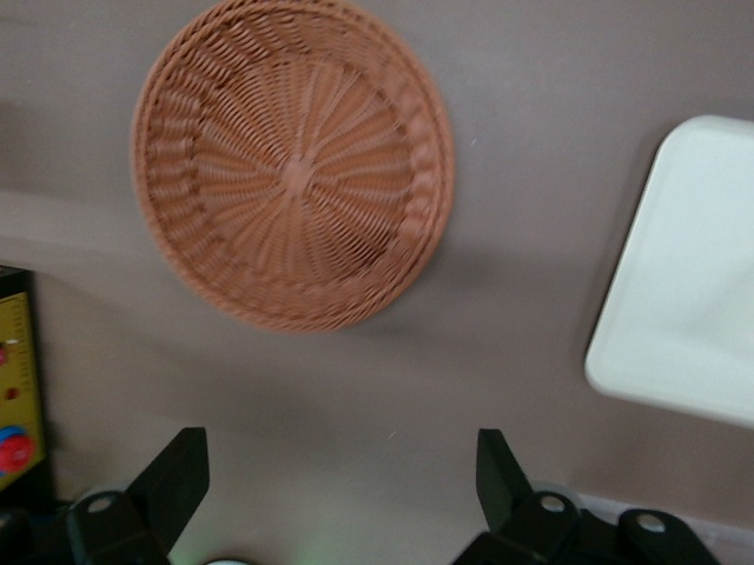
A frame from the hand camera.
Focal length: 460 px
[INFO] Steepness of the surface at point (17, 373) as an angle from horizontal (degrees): 89
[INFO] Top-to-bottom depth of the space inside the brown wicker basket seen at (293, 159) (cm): 4.7
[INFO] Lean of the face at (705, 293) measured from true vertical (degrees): 90
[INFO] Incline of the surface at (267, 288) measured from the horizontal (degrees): 56
